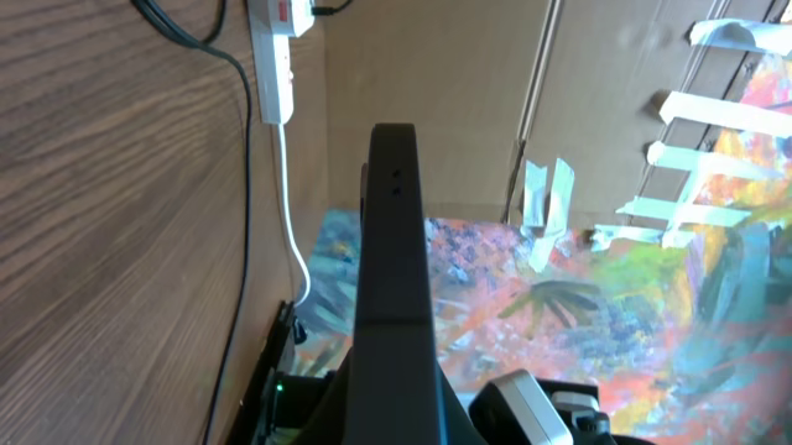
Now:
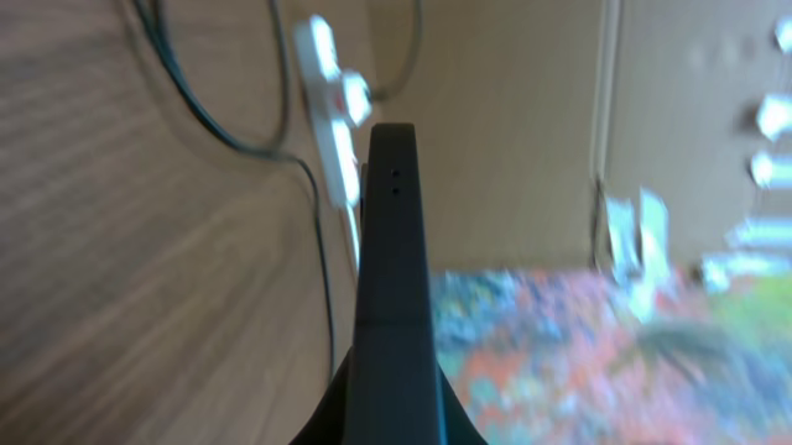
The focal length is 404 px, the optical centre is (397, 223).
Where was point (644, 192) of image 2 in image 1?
[559, 158]
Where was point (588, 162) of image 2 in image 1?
[516, 121]
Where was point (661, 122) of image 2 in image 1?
[585, 94]
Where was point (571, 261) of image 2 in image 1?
[486, 213]
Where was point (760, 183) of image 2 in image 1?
[650, 161]
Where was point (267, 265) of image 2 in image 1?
[190, 167]
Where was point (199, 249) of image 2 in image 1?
[117, 134]
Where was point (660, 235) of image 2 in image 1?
[565, 198]
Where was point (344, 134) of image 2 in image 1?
[284, 47]
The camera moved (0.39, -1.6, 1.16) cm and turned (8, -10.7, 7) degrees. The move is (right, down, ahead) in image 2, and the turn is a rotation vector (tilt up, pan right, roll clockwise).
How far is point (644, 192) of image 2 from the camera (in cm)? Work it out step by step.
Match in image 1: (559, 158)
Lens distortion: small
With the camera's turn undone = (559, 158) rotated by (-8, 10.7, -7) degrees = (644, 186)
Parallax in y = 186 - 192 = -6 px, too small to triangulate
Estimated depth ~ 83.6 cm
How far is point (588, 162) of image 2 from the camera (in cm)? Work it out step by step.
Match in image 1: (516, 121)
Lens distortion: small
With the camera's turn undone = (516, 121) rotated by (-8, 10.7, -7) degrees = (588, 155)
Parallax in y = 155 - 162 = -7 px, too small to triangulate
Estimated depth ~ 82.4 cm
